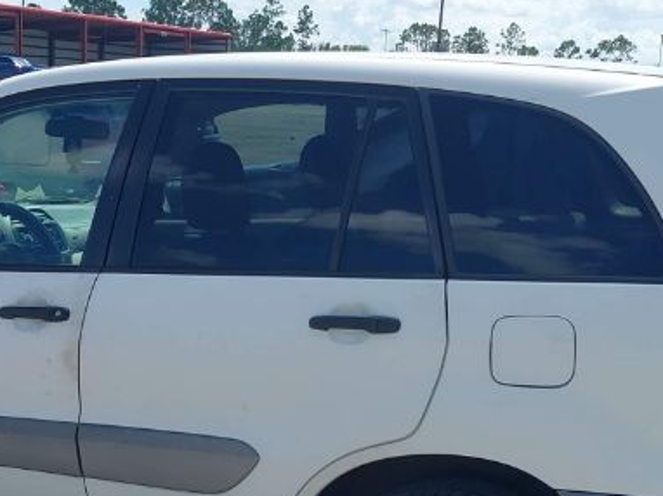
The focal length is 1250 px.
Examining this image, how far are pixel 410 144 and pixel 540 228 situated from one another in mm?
441

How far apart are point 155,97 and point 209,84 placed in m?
0.17

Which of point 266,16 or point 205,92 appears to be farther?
point 266,16

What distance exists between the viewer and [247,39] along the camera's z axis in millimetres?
43183

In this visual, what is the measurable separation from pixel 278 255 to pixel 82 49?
169 ft

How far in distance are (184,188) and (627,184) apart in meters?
1.27

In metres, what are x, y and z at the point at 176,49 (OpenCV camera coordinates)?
(-6.07, -7.70, 49.33)

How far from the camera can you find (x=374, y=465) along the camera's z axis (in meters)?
3.36

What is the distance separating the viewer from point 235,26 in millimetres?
65535

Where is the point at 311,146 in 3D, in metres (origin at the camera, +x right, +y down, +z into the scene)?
(-0.06, -0.28, 3.55)

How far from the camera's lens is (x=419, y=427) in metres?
3.20

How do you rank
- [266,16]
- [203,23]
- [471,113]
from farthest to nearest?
[203,23]
[266,16]
[471,113]

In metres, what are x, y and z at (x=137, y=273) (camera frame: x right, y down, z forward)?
(-0.56, 0.07, 3.60)

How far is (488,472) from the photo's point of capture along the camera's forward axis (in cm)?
323

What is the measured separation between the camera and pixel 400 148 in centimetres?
342

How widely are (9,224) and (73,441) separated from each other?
2.46 feet

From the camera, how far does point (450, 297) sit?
3.21 m

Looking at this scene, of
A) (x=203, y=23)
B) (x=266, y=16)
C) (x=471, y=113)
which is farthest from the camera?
(x=203, y=23)

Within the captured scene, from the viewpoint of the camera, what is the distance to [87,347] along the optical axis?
3.60 meters

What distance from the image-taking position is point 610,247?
10.3 feet

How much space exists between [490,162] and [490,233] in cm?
20

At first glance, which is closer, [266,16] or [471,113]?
[471,113]
